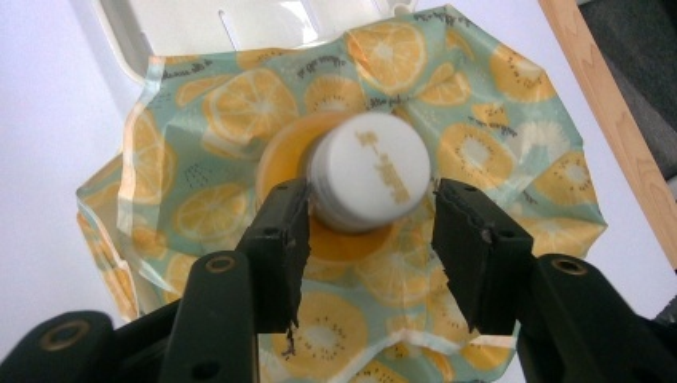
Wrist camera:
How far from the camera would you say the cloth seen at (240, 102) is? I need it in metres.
0.162

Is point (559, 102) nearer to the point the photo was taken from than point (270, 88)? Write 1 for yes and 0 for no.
0

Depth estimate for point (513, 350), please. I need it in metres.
0.221

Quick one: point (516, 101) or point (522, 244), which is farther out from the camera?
point (516, 101)

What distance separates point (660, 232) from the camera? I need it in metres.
0.356

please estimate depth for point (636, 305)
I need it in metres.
0.313

